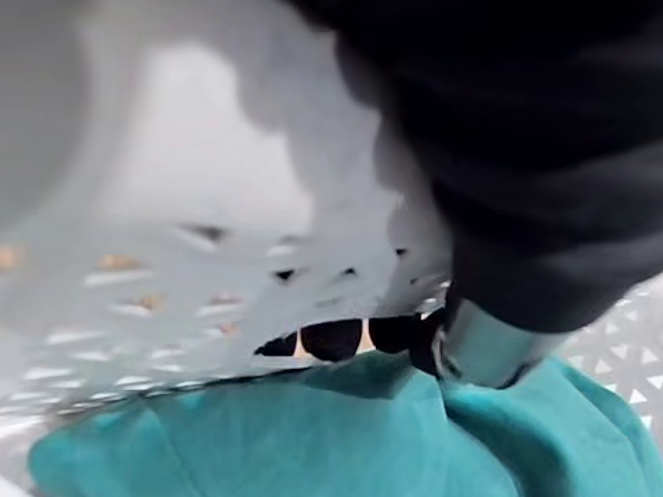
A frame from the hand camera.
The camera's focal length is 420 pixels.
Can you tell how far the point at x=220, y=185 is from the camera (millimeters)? 63 millimeters
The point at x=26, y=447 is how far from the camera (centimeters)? 14.3 centimeters
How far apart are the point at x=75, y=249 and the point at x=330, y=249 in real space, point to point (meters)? 0.044 meters
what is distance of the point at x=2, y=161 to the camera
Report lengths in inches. 2.1 inches
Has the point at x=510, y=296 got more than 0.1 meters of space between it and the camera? no
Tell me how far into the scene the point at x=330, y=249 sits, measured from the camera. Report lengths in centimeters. 8.3 centimeters
